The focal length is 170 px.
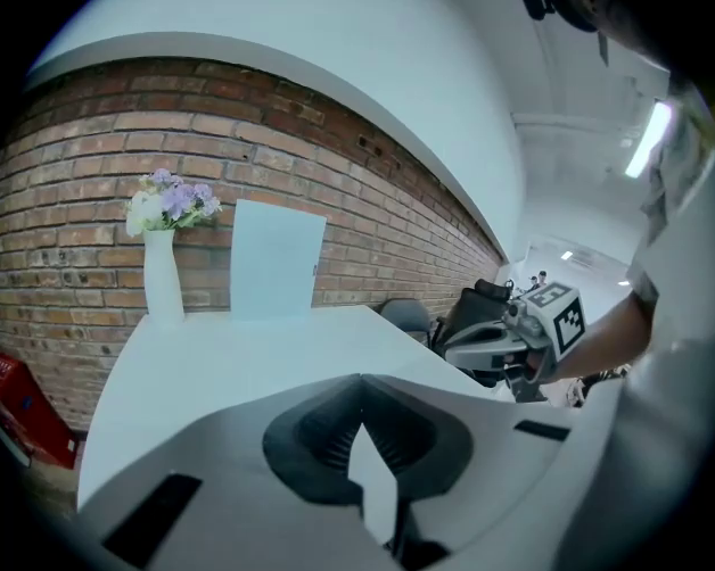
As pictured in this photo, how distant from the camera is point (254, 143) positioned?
353mm

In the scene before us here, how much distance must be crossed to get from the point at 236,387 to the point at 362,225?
631mm

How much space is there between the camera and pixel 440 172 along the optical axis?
0.676m

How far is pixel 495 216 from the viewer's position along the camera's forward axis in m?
1.206

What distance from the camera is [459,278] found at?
144.0cm

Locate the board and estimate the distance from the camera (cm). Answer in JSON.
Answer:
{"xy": [277, 261], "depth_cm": 44.9}

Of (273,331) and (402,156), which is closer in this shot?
(273,331)

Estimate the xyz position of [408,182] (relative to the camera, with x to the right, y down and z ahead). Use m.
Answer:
(0.232, -0.477, 0.709)

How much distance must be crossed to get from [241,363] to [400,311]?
0.737 meters

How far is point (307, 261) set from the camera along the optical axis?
503 millimetres

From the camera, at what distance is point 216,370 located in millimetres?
267

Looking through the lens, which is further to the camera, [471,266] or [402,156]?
[471,266]

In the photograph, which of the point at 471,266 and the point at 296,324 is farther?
the point at 471,266

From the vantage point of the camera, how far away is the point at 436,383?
15.36 inches

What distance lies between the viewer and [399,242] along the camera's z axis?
31.87 inches

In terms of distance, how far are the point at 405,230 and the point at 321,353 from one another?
2.219 feet

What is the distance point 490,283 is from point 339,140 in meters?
1.751

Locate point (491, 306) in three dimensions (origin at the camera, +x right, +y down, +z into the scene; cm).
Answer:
(122.5, 19.1, 133.4)
